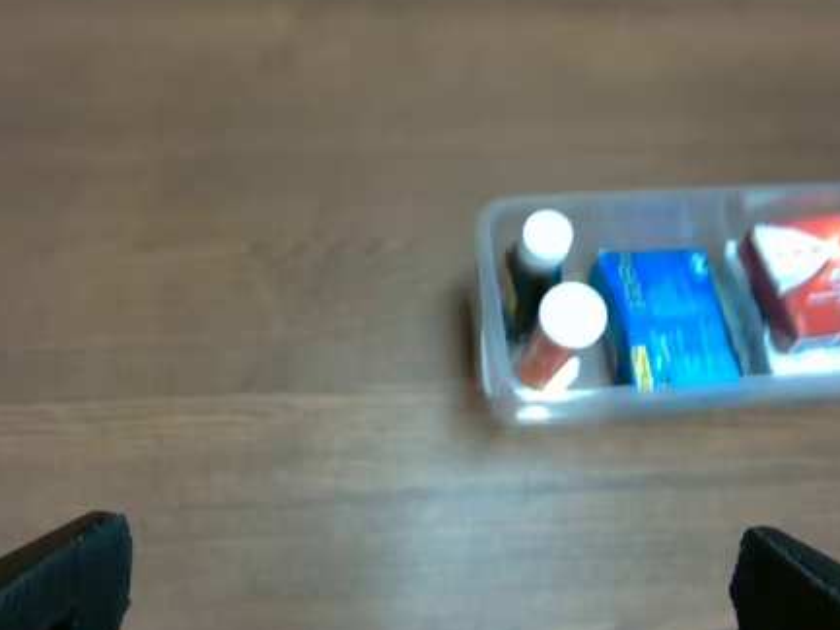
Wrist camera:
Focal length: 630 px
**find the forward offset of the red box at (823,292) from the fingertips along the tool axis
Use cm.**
31.5

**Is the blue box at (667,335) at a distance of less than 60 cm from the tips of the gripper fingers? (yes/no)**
Yes.

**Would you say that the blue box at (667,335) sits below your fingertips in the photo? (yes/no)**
No.

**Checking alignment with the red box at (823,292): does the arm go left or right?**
right

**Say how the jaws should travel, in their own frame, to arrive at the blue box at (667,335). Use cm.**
right 16.4, down 12.5 and forward 31.7

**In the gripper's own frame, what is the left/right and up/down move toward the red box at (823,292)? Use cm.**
right 26.2 and down 9.2

